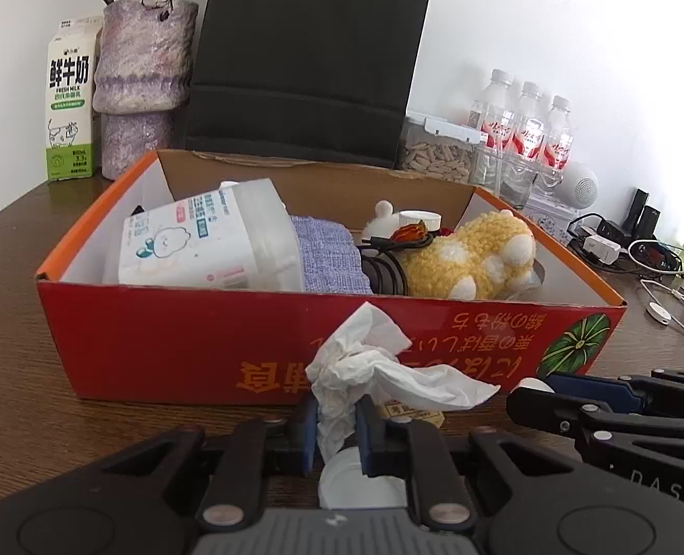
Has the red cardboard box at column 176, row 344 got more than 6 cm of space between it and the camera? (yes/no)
Yes
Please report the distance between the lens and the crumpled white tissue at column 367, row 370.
13.4 cm
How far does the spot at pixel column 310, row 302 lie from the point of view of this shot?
14.7 cm
